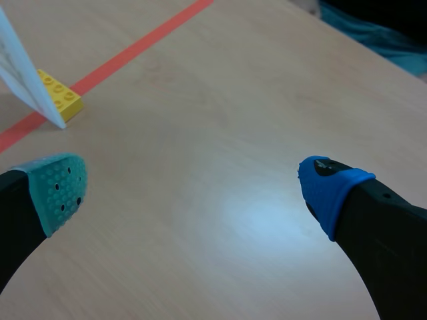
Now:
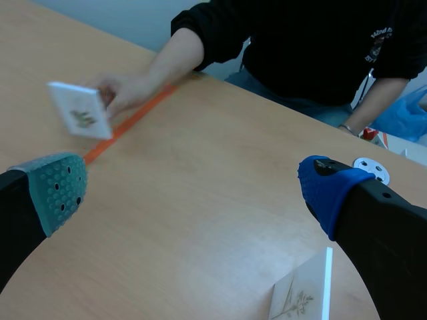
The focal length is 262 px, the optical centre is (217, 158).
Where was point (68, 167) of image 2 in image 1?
on the gripper
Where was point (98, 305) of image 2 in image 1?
[72, 295]
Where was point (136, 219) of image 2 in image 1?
[139, 180]
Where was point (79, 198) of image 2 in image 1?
on the gripper
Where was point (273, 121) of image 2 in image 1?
[347, 64]
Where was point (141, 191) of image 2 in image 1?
[151, 141]
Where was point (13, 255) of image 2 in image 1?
on the gripper
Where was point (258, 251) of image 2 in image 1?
[302, 253]
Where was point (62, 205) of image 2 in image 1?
on the gripper
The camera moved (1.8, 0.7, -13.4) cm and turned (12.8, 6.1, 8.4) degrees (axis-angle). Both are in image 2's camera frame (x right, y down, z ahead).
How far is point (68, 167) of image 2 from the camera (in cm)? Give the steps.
Match in image 1: it moves with the camera, so can't triangulate
Estimated depth ≈ 10.0 cm
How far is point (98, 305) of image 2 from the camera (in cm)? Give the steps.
Match in image 1: (72, 295)
Lens distortion: small
With the camera's turn undone = (72, 295) rotated by (-12.8, -6.1, -8.4) degrees = (34, 425)
Parallax in y = 425 - 305 = 120 px
Pixels from centre = 425 - 158 = 267 px
Depth = (focal length × move down - pixels from centre × move ahead) / parallax = (262 × 0.7 - 267 × (-13.4)) / 120 = (183.4 - (-3577.8)) / 120 = 3761.2 / 120 = 31.3 cm
